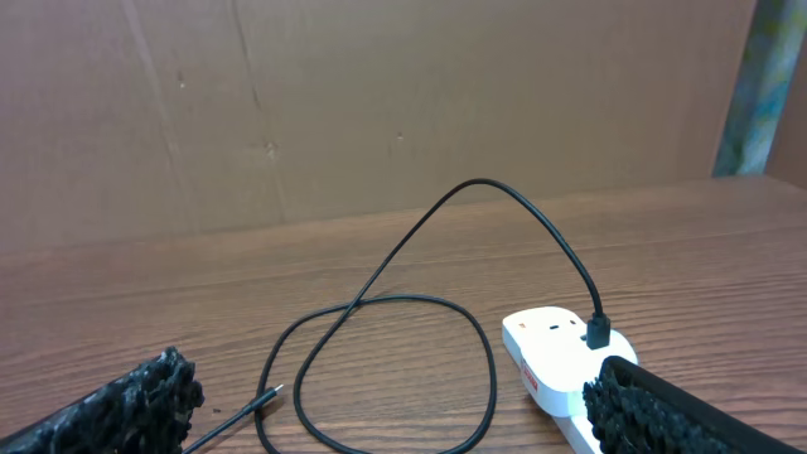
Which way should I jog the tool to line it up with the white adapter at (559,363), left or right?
right

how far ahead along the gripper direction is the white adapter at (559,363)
12.7 cm

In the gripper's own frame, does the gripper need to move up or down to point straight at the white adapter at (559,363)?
down

